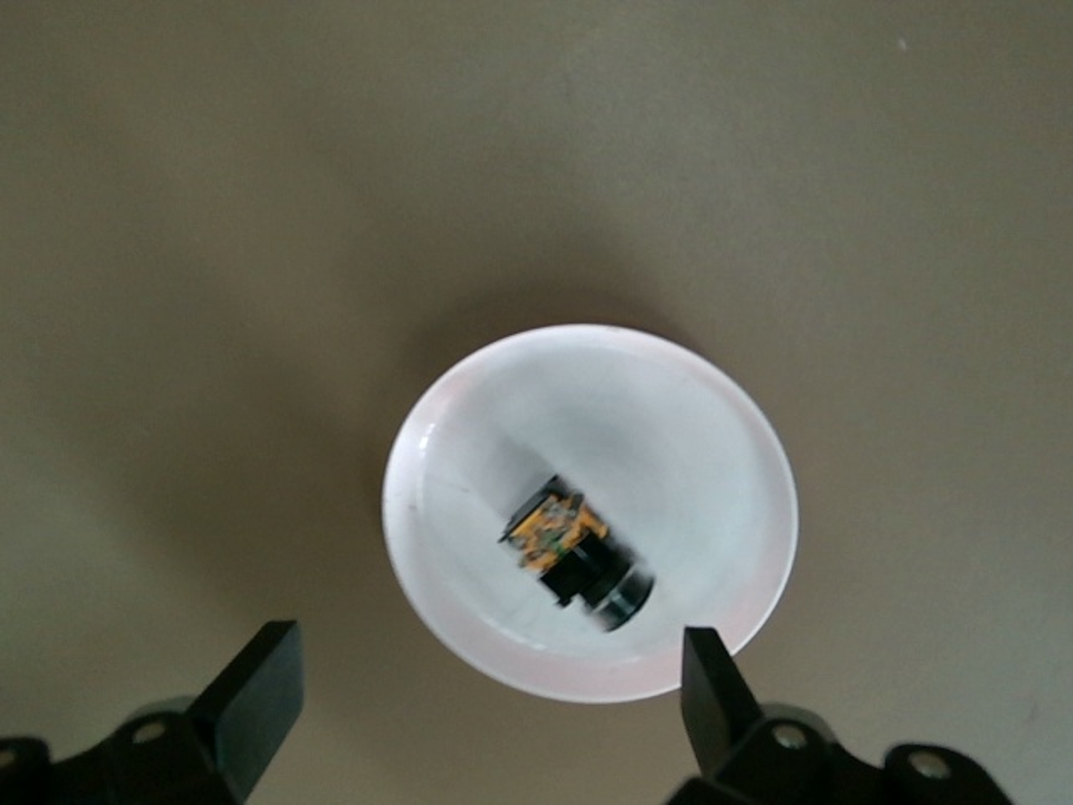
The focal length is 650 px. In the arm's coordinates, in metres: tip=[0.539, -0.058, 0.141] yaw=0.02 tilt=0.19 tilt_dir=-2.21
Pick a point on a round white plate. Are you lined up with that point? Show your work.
Round white plate: at (616, 410)
Spot straight below the gripper: (549, 456)
Gap right in the image ≈ 0.029 m
Gap up in the image ≈ 0.022 m
Image right, in the arm's axes = (cos(yaw), sin(yaw)) = (cos(0.02), sin(0.02)) = (1.000, 0.020)
Image up, in the arm's axes = (-sin(yaw), cos(yaw)) = (-0.020, 1.000)
Move = gap right × image right + gap up × image up = 0.029 × (1.000, 0.020) + 0.022 × (-0.020, 1.000) = (0.029, 0.023) m
New position = tip + move = (0.539, -0.058) + (0.029, 0.023) = (0.568, -0.035) m
Length of the move = √(0.029² + 0.023²) = 0.037 m
Lined up (within 0.02 m)? 0.037 ≥ 0.02, so no
